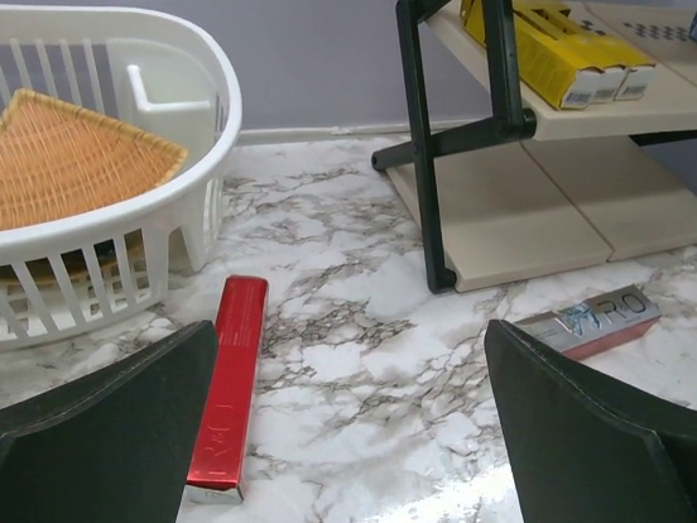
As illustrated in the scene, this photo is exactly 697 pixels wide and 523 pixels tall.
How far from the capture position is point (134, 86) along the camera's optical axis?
544mm

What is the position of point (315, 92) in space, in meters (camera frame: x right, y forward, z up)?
(-0.047, 0.702, 0.238)

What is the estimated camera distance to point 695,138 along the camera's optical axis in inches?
28.83

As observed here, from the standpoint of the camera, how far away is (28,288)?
36.6 cm

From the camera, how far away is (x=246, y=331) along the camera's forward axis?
0.429 meters

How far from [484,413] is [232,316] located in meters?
0.253

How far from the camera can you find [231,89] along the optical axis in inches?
18.33

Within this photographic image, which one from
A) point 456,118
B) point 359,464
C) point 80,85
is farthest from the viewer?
point 456,118

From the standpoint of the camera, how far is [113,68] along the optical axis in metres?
0.566

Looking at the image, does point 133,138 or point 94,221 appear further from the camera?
point 133,138

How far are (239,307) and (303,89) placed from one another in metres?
0.376

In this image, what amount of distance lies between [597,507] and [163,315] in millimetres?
462

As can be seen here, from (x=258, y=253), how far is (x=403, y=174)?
0.229 metres

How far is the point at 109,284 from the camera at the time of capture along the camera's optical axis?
0.420 m

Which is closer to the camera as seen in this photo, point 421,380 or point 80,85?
point 421,380

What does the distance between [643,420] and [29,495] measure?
90 millimetres

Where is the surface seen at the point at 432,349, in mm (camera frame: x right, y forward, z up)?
(87, 507, -91)

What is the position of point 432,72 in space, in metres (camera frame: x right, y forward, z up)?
(0.124, 0.729, 0.279)

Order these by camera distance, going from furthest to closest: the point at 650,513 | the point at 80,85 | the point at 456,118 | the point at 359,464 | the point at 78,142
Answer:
1. the point at 456,118
2. the point at 80,85
3. the point at 78,142
4. the point at 359,464
5. the point at 650,513

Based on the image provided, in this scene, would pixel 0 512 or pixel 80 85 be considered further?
pixel 80 85

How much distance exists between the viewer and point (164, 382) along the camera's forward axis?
0.375ft

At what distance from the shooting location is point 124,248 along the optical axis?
38.7 cm

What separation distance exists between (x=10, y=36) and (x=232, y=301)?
36.1cm
